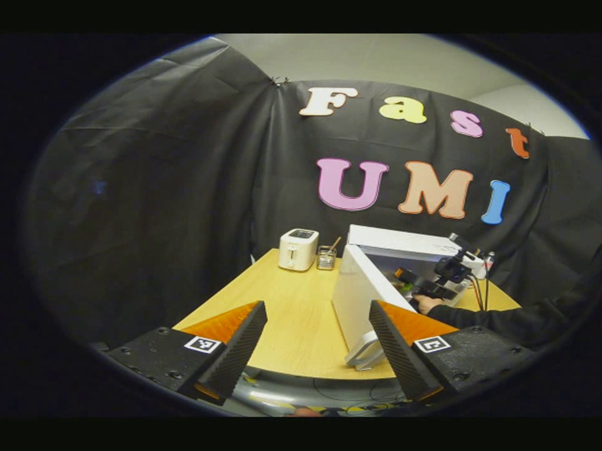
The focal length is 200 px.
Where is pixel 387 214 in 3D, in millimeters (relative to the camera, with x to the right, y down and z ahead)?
(393, -59, 853)

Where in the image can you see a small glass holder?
[326, 257]

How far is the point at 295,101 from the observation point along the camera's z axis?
809mm

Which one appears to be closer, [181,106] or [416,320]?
[416,320]

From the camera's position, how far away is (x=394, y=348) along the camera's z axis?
78mm

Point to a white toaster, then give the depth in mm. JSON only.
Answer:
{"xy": [298, 248], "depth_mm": 748}

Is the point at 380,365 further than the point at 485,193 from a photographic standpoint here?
No

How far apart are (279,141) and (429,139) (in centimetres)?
70.9

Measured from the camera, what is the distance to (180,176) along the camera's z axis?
0.617m

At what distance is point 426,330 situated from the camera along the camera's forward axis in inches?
3.12

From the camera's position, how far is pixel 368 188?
84.3 cm

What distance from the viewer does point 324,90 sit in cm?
75.5

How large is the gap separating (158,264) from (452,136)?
140.3 cm

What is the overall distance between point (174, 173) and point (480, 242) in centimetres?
141.3

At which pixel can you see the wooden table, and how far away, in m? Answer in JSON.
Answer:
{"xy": [288, 312], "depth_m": 0.530}

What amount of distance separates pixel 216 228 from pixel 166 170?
14.86 inches

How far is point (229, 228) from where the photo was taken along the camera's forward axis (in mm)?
918

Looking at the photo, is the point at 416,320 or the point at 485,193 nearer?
the point at 416,320

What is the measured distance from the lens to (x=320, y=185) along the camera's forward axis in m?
0.902

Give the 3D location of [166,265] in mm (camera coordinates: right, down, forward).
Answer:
(-525, 168, 632)
